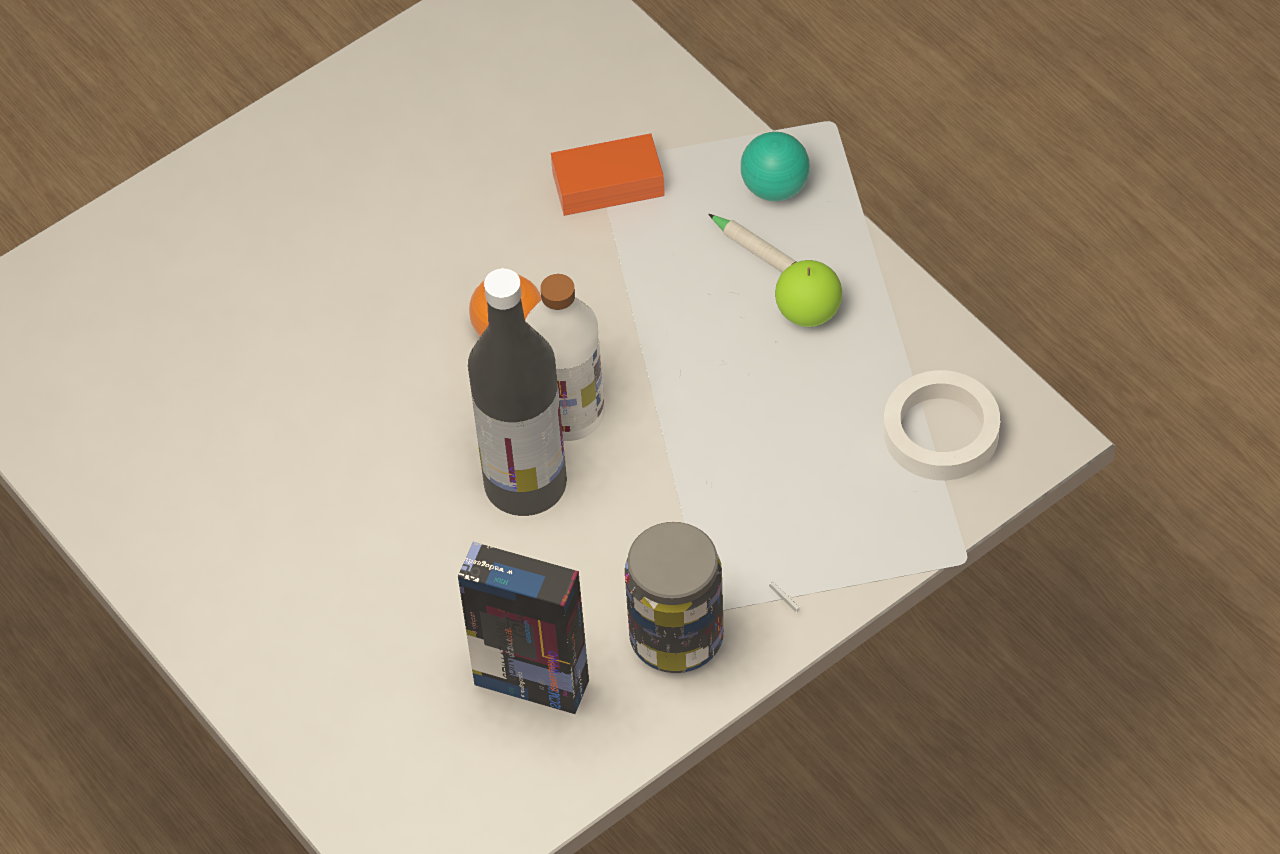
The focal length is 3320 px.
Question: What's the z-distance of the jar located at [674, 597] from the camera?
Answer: Estimated at 280 cm.

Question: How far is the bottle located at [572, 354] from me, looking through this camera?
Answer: Depth: 294 cm.

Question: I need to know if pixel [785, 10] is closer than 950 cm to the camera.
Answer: Yes

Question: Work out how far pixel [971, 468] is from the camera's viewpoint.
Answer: 300 cm.

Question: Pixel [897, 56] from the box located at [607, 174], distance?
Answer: About 99 cm.

